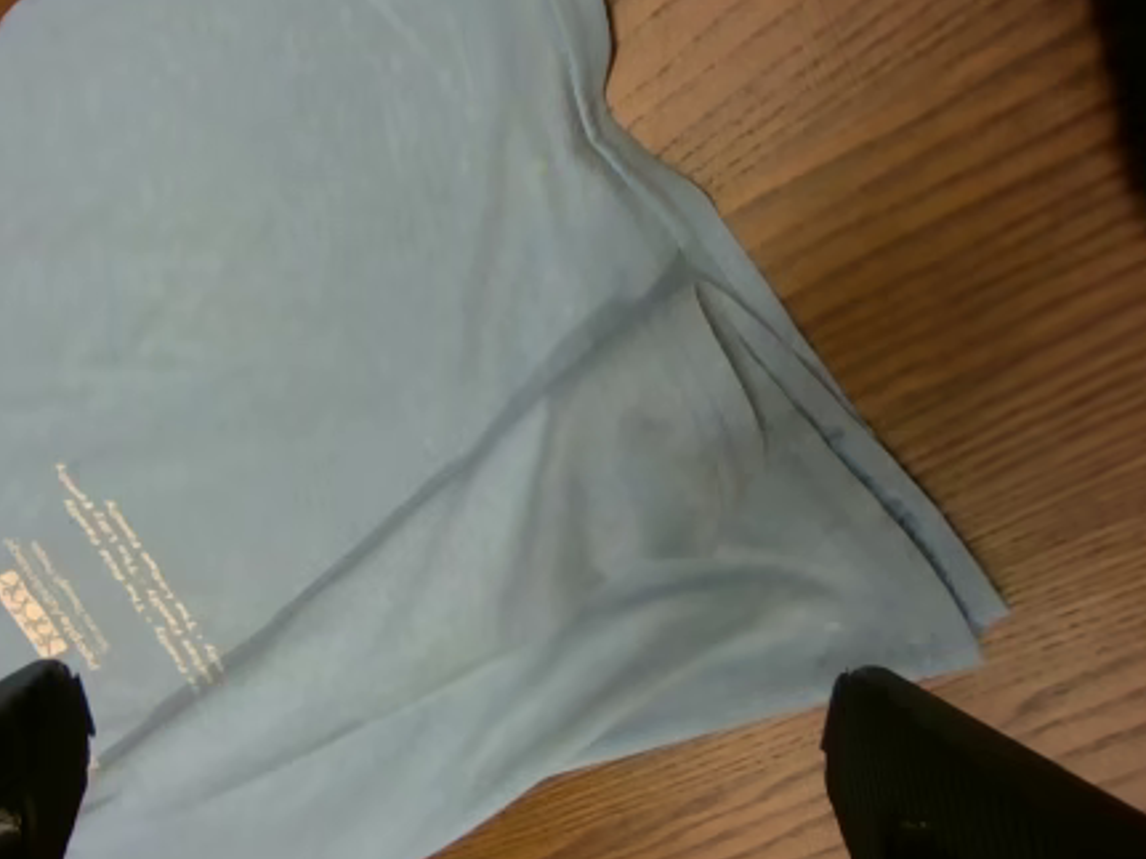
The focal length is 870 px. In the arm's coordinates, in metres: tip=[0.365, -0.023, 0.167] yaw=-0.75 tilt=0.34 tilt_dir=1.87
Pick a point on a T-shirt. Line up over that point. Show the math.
T-shirt: pixel (277, 394)
Spot straight below the gripper: (630, 367)
Offset right in the picture ≈ -0.119 m
Offset up in the picture ≈ -0.019 m
Picture right, in the arm's axes = (cos(yaw), sin(yaw)) = (cos(-0.75), sin(-0.75)) = (0.732, -0.682)
Picture up, in the arm's axes = (-sin(yaw), cos(yaw)) = (0.682, 0.732)
Move = offset right × picture right + offset up × picture up = -0.119 × (0.732, -0.682) + (-0.019) × (0.682, 0.732) = (-0.100, 0.067) m
Goal = tip + move = (0.365, -0.023) + (-0.100, 0.067) = (0.265, 0.044) m
Length of the move = √((-0.100)² + 0.067²) = 0.120 m
Lined up before the move (within 0.02 m)? 0.120 ≥ 0.02, so no
